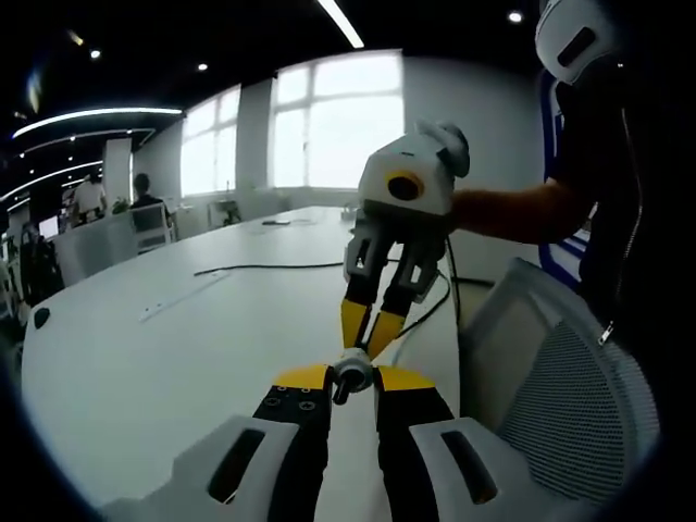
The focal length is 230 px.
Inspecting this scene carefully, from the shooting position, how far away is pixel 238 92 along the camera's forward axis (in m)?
2.479

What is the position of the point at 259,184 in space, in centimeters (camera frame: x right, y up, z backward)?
(-125.5, 106.1, -280.5)

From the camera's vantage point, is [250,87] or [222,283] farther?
[250,87]

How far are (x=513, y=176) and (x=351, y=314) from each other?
2.565m

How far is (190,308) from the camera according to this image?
39.7 centimetres

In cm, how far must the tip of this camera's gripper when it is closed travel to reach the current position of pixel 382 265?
10.5

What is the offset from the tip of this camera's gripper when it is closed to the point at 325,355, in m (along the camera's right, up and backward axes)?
(-0.043, -0.078, -0.205)

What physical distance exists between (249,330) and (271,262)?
345mm

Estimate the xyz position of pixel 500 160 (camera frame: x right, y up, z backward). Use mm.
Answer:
(1541, 1066, -1858)

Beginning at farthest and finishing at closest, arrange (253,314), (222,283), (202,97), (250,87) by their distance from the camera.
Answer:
(202,97), (250,87), (222,283), (253,314)

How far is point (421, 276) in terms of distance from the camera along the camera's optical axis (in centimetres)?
18.4

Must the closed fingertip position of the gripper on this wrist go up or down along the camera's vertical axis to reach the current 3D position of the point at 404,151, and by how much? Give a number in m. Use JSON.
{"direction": "up", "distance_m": 0.139}

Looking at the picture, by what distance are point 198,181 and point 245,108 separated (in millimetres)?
1556

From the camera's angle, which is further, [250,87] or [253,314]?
[250,87]

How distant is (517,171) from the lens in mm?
1823

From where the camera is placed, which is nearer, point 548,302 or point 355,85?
point 548,302

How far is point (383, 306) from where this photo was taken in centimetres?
17.8

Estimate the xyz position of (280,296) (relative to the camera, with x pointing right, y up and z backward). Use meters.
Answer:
(-0.158, -0.073, -0.482)

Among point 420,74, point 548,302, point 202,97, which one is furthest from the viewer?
point 202,97

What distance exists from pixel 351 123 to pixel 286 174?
1049 mm

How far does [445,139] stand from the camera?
15.0cm

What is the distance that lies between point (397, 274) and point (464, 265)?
249.4 centimetres

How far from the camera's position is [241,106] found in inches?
97.92

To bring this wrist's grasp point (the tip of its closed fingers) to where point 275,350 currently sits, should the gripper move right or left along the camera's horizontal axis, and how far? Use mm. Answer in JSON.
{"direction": "left", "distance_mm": 120}

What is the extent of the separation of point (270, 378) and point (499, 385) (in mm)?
296

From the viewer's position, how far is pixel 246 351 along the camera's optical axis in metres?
0.308

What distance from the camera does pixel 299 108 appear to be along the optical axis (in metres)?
2.362
